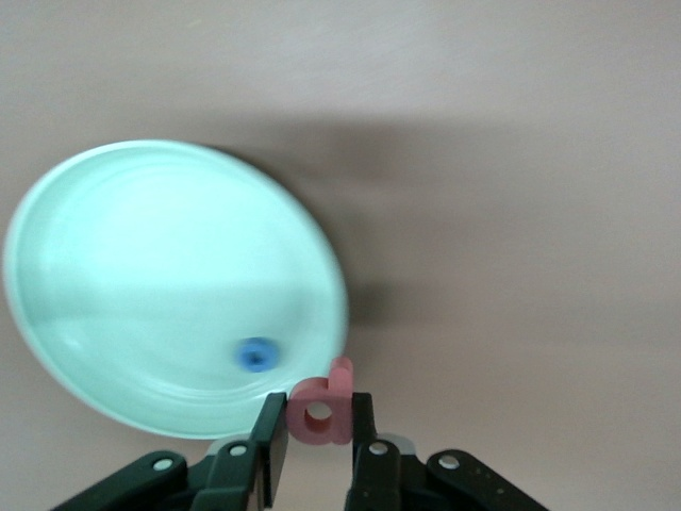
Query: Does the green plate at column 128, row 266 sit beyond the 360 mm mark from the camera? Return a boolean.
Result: false
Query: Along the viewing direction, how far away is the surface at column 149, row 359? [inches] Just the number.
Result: 11.1
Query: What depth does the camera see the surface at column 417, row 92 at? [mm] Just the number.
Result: 221
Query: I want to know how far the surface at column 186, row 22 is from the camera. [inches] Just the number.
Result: 8.4
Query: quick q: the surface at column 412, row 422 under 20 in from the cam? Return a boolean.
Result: true
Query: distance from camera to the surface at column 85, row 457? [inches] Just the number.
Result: 12.9
